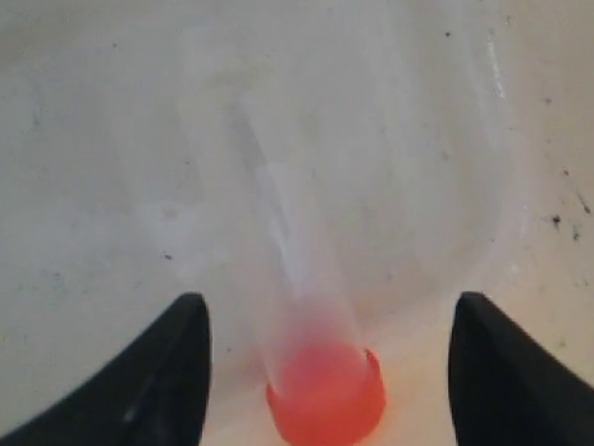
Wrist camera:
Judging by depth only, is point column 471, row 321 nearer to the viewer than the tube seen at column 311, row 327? yes
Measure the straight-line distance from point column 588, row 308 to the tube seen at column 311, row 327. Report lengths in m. approx. 0.082m
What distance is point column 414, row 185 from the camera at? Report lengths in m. approx. 0.192m
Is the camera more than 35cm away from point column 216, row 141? no
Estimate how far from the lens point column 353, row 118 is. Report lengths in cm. approx. 18.1cm
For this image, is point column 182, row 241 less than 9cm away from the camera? no
